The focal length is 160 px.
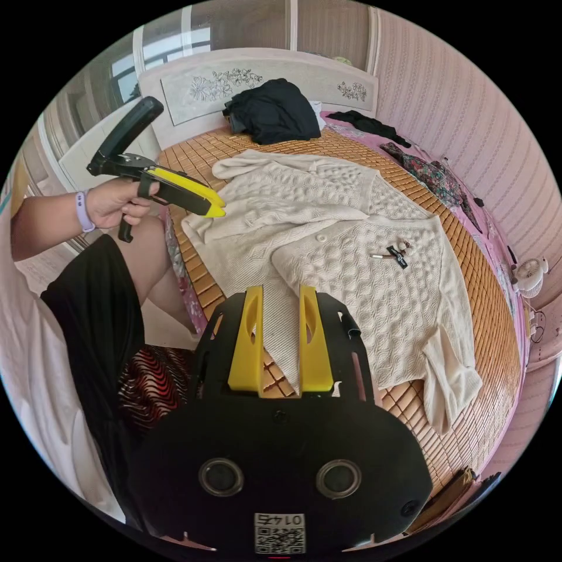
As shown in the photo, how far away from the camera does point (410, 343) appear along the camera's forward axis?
212 millimetres

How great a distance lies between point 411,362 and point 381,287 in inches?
5.35

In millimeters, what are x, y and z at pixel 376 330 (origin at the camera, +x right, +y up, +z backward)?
(141, -67, -218)

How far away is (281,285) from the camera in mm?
244

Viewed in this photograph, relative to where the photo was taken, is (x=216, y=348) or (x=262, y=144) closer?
(x=216, y=348)

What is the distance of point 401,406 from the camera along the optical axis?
0.557 ft

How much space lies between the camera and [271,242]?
269 millimetres

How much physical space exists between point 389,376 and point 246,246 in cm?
30.6

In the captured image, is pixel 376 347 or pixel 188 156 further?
pixel 188 156

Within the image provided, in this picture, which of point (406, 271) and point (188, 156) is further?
point (188, 156)

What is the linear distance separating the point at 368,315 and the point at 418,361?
0.419 feet

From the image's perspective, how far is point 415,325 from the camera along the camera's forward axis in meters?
0.22

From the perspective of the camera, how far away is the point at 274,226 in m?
0.29

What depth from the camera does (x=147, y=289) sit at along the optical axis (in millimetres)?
310

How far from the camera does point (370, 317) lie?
0.23 metres

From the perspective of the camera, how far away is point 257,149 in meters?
0.47

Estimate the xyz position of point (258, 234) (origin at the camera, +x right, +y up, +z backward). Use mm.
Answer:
(-42, 90, -278)

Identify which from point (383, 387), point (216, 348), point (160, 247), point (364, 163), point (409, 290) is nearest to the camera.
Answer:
point (216, 348)

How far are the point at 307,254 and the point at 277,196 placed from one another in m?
0.16

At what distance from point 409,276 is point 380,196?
0.829ft

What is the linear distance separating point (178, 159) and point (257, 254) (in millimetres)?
649

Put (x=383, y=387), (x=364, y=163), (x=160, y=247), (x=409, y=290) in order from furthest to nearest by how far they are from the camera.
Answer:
(x=364, y=163) → (x=160, y=247) → (x=409, y=290) → (x=383, y=387)

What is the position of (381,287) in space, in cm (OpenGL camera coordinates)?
(16.7, -0.3, -24.7)
